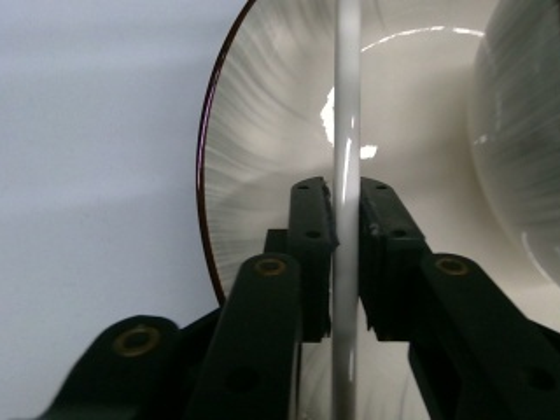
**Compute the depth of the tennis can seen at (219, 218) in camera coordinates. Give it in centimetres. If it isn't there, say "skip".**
skip

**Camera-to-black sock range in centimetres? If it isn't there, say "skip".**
skip

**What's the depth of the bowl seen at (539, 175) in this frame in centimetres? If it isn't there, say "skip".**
It's about 6.8 centimeters away.

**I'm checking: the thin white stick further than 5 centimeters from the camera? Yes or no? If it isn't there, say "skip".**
Yes.

